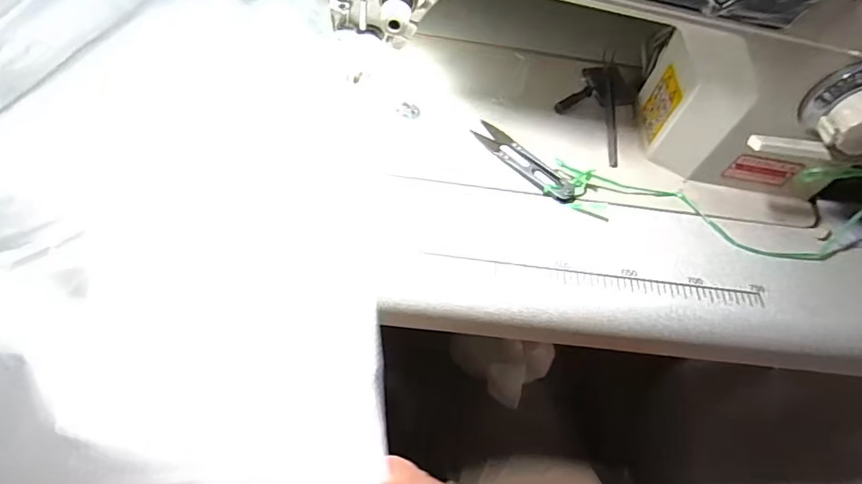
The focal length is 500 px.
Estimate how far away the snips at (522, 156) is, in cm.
40.9
